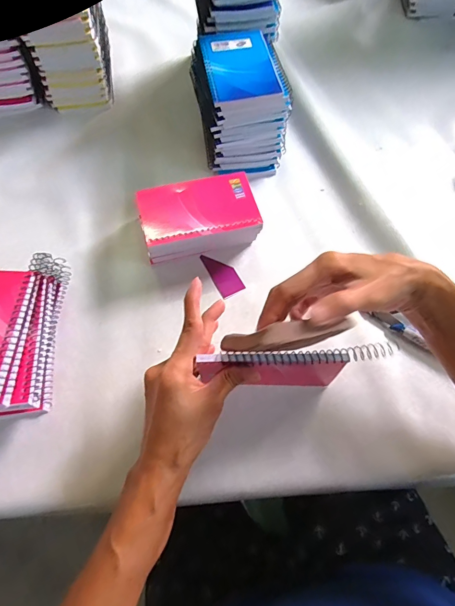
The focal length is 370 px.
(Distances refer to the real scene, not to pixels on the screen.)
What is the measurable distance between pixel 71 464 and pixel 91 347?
12.0cm

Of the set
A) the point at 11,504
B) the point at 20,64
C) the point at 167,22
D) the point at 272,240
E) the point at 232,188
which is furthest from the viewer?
the point at 167,22

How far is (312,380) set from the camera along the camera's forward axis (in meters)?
0.393

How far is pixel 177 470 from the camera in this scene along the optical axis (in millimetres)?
287

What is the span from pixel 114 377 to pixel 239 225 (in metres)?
0.217

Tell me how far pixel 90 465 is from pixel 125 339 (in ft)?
0.432

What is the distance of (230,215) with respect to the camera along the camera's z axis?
0.423 metres

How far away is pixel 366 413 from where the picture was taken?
0.375m

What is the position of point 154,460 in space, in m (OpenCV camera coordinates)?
(-0.057, 0.123, 0.288)

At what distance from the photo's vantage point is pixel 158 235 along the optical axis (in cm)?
41.0

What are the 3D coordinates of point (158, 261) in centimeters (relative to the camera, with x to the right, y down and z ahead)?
(-8.4, -5.1, 45.1)

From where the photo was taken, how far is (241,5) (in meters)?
0.474

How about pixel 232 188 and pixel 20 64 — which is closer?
pixel 232 188

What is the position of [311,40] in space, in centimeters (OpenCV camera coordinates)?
(15.8, -49.2, 68.8)

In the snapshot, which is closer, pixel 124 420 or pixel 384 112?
pixel 124 420

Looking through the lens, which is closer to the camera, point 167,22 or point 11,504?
point 11,504

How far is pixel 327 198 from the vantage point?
0.510 metres

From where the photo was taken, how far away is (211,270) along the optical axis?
45.5 centimetres

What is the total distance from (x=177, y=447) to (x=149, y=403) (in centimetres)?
4.1

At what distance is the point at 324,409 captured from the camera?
374 mm

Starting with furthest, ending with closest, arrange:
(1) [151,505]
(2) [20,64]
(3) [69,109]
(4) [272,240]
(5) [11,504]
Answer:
(3) [69,109]
(2) [20,64]
(4) [272,240]
(5) [11,504]
(1) [151,505]

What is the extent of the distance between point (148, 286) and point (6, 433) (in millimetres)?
212

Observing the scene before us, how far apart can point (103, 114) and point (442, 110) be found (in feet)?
1.768
